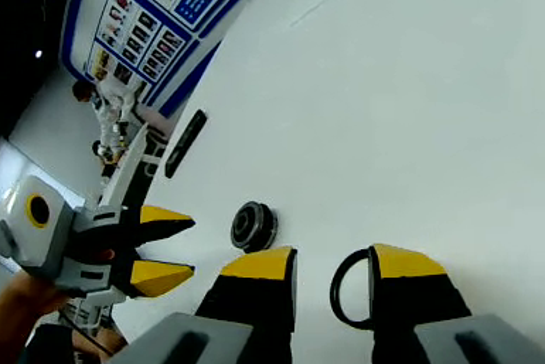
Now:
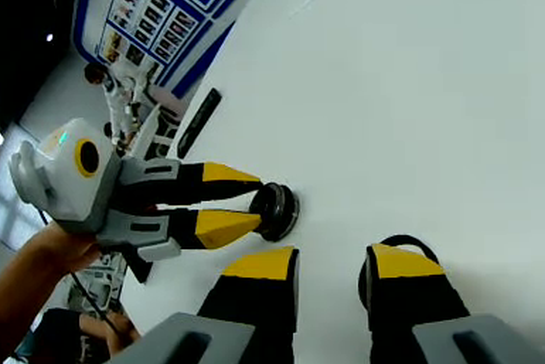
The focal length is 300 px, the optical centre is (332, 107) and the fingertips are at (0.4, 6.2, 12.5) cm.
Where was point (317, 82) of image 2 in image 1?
[297, 105]
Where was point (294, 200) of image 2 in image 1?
[273, 218]
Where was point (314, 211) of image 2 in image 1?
[293, 227]
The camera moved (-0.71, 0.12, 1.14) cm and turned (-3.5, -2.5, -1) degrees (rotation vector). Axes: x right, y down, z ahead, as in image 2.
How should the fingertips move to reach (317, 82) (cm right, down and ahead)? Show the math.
In image 1: (297, 105)
Lens distortion: small
Without the rotation = (297, 105) rotated by (3.5, 2.5, 1) degrees = (310, 86)
Disparity in x = 310 - 317 = -7 px, too small to triangulate
Depth: about 30.0 cm
Right of the camera = (x - centre x) * depth / focal length = (317 - 332) * 30.0 / 300 = -1.5 cm
Down from the camera = (y - centre y) * depth / focal length = (82 - 107) * 30.0 / 300 = -2.5 cm
Offset = (right, down, depth) - fingertips = (-1.5, -2.5, 30.0) - (0.4, 6.2, 12.5) = (-1.9, -8.7, 17.5) cm
Between the fingers? no
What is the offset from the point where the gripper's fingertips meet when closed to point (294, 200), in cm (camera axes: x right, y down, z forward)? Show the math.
In image 1: (273, 218)
Lens distortion: small
Without the rotation = (273, 218) rotated by (3.5, 2.5, 1) degrees = (286, 196)
Disparity in x = 286 - 294 = -8 px, too small to triangulate
Depth: about 21.2 cm
Right of the camera: about -2.8 cm
Down from the camera: about 6.9 cm
Offset = (right, down, depth) - fingertips = (-2.8, 6.9, 21.2) - (0.4, 6.2, 12.5) = (-3.2, 0.7, 8.7) cm
Between the fingers? no
